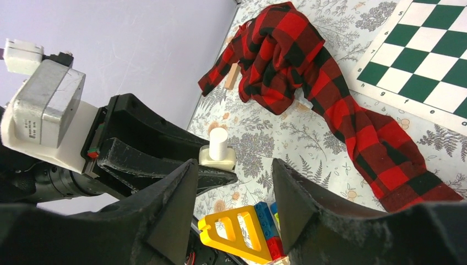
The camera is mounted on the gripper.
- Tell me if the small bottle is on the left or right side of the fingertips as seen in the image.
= left
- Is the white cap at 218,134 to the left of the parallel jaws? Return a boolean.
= true
